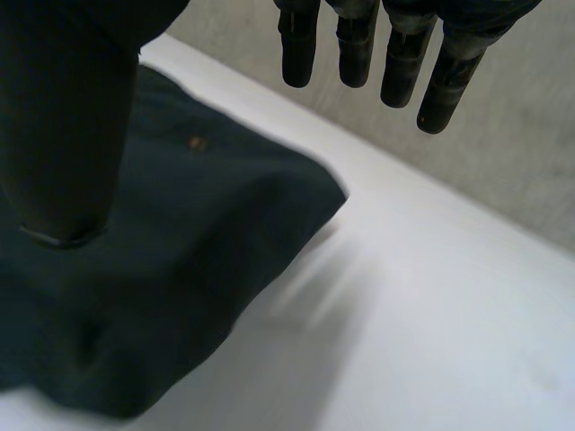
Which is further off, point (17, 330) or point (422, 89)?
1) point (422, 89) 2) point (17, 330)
1)
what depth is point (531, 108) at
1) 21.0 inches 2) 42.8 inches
1)
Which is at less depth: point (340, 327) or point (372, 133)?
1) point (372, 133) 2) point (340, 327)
2)
